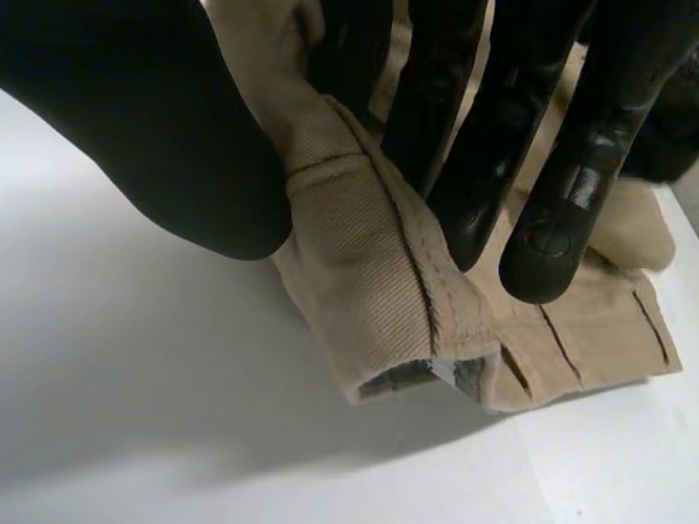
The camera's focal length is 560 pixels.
the spot at 536,428 z-depth	40.9 cm
viewer distance to the spot at 141,483	27.7 cm
camera depth of the spot at 154,453	28.5 cm
the spot at 255,438 z distance from camera	31.2 cm
real distance the spot at 331,429 to the spot at 385,514	6.0 cm
depth at the spot at 385,514	32.8 cm
depth to the spot at 16,129	32.6 cm
the spot at 331,429 depth estimate	33.6 cm
